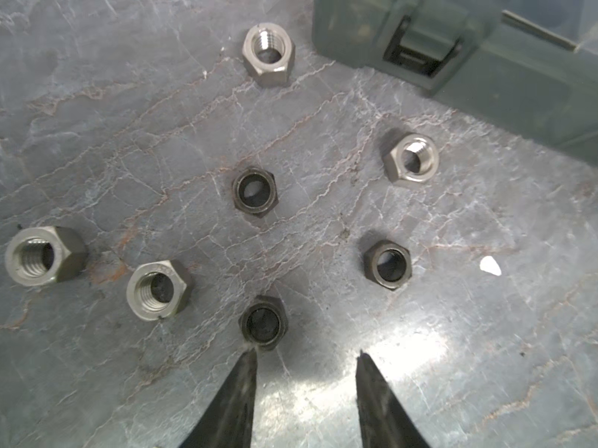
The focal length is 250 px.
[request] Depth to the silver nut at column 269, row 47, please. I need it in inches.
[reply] 5.2in
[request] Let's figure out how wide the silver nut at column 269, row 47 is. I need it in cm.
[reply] 2.5cm
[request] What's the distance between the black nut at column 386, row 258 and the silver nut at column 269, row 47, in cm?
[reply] 12.1cm
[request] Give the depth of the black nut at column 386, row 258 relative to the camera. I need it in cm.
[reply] 13.2cm
